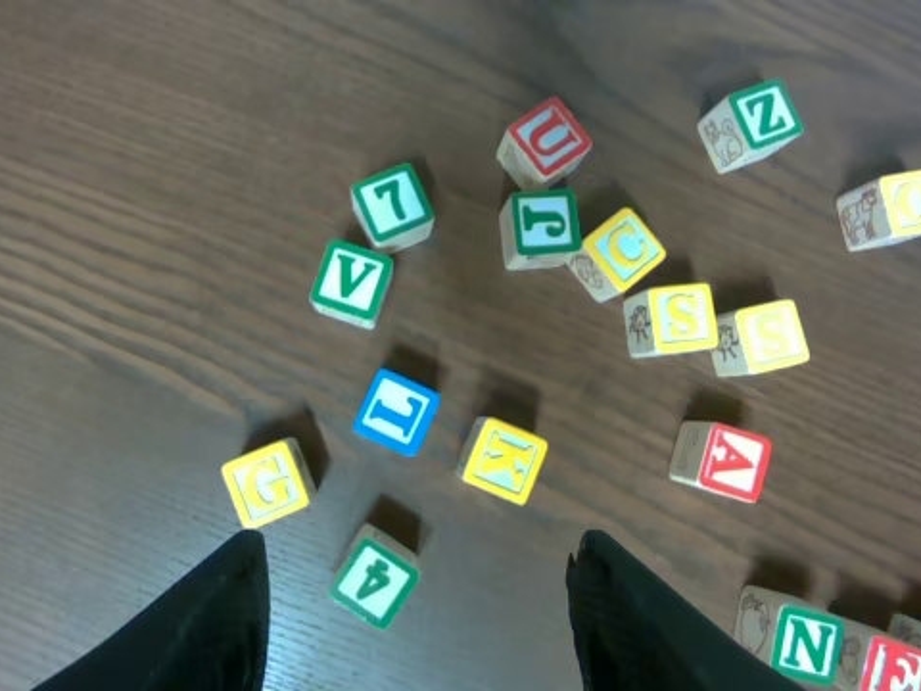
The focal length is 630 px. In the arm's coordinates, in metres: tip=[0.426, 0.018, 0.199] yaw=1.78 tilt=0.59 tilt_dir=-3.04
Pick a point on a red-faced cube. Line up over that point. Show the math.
Red-faced cube: pixel (720, 461)
Spot straight below the gripper: (380, 470)
Gap right in the image ≈ 0.152 m
Gap up in the image ≈ 0.007 m
Image right, in the arm's axes = (cos(yaw), sin(yaw)) = (cos(1.78), sin(1.78)) = (-0.208, 0.978)
Image up, in the arm's axes = (-sin(yaw), cos(yaw)) = (-0.978, -0.208)
Move = gap right · image right + gap up · image up = 0.152 · (-0.208, 0.978) + 0.007 · (-0.978, -0.208) = (-0.038, 0.147) m
Target = tip + move = (0.426, 0.018) + (-0.038, 0.147) = (0.388, 0.165) m
Length of the move = √((-0.038)² + 0.147²) = 0.152 m
Already lined up (within 0.02 m)? 0.152 ≥ 0.02, so no
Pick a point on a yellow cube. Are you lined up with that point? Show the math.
Yellow cube: pixel (267, 478)
Spot straight below the gripper: (380, 470)
Gap right in the image ≈ -0.048 m
Gap up in the image ≈ -0.002 m
Image right, in the arm's axes = (cos(yaw), sin(yaw)) = (cos(1.78), sin(1.78)) = (-0.208, 0.978)
Image up, in the arm's axes = (-sin(yaw), cos(yaw)) = (-0.978, -0.208)
Move = gap right · image right + gap up · image up = -0.048 · (-0.208, 0.978) + (-0.002) · (-0.978, -0.208) = (0.012, -0.047) m
Target = tip + move = (0.426, 0.018) + (0.012, -0.047) = (0.438, -0.029) m
Length of the move = √(0.012² + (-0.047)²) = 0.049 m
Lined up (within 0.02 m)? 0.049 ≥ 0.02, so no
